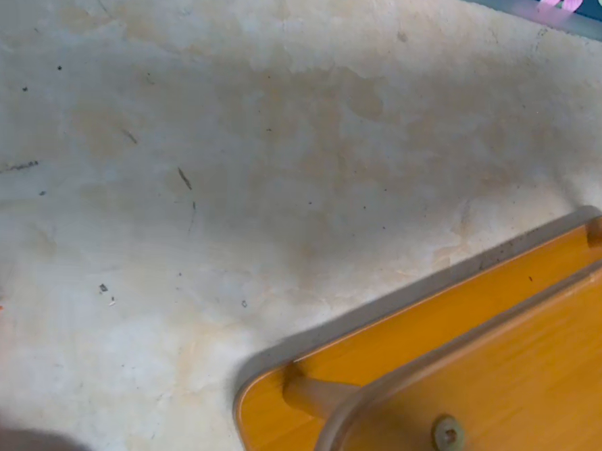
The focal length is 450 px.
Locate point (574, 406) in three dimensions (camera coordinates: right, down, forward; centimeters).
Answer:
(7.0, 4.4, 10.2)

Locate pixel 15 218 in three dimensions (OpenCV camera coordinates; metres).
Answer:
(-0.119, -0.001, 0.222)

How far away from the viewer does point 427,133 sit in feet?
0.952

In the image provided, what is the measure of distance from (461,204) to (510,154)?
0.059m

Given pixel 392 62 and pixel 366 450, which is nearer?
pixel 366 450

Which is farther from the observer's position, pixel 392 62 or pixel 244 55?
pixel 392 62

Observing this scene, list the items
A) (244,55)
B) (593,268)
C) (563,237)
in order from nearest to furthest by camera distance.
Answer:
(593,268) < (244,55) < (563,237)

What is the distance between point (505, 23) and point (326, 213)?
207mm

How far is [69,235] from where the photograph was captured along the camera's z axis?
0.225 m

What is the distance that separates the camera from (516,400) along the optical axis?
0.099 meters

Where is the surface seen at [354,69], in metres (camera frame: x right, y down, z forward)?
(0.035, -0.088, 0.286)

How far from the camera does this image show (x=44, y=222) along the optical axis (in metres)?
0.224

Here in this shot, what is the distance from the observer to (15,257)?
8.55 inches

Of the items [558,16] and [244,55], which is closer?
[244,55]

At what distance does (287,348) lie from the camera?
0.767 feet

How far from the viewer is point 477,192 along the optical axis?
290 mm

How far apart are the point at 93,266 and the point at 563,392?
0.654 ft

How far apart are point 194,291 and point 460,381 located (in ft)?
0.524

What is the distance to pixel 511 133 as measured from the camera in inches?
12.23

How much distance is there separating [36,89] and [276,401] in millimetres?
173

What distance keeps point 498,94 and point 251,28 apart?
0.563 feet

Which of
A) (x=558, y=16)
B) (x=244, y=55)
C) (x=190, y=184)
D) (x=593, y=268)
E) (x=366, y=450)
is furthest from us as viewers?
(x=558, y=16)

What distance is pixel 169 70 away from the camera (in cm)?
25.7
